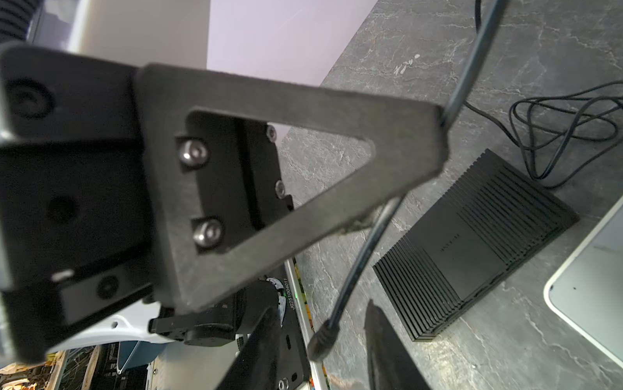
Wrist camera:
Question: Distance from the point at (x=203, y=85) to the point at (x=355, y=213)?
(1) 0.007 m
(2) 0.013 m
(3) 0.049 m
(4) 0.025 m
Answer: (3)

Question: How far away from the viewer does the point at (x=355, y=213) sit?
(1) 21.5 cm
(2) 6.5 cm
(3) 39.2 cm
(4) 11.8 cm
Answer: (2)

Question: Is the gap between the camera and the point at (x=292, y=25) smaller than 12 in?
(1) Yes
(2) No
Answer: (2)

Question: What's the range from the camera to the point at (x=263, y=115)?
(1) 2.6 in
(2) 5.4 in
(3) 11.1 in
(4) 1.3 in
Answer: (1)

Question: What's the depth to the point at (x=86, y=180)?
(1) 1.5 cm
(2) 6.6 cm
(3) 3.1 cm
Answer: (2)

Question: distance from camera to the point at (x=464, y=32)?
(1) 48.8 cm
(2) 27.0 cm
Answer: (2)

